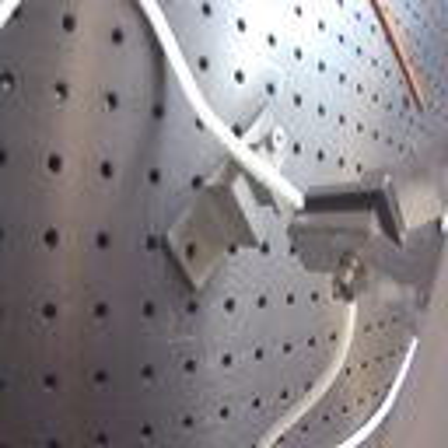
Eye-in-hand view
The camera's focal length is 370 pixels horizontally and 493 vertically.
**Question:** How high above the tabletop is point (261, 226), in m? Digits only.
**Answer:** 0.028

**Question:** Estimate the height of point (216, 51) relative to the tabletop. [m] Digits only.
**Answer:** 0.000

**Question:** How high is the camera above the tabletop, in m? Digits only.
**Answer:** 0.165

